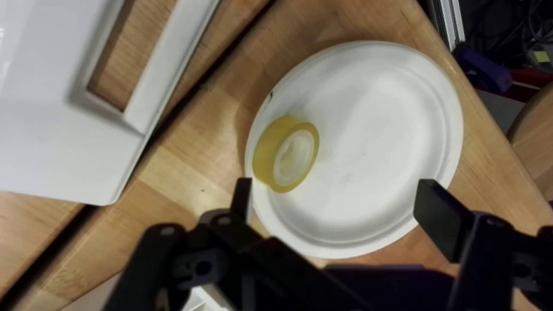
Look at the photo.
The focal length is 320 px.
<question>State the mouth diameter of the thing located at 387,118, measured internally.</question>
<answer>About 137 mm.</answer>
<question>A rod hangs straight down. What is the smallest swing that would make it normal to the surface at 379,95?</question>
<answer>About 9 deg.</answer>
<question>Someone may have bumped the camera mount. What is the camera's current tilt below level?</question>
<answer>About 63 deg.</answer>
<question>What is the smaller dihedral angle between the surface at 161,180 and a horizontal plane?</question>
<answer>About 0 deg.</answer>
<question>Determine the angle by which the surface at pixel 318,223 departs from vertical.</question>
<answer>About 54 deg.</answer>
